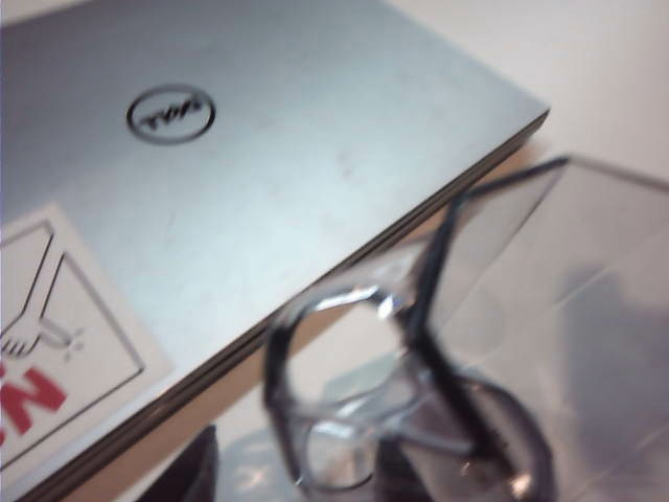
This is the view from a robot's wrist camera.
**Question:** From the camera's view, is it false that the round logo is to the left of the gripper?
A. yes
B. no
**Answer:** B. no

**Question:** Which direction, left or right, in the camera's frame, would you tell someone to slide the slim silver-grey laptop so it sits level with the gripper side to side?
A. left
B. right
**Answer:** B. right

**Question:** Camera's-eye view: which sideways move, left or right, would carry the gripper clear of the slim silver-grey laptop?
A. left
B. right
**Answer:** B. right

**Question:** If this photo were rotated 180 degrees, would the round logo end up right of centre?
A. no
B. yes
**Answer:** B. yes

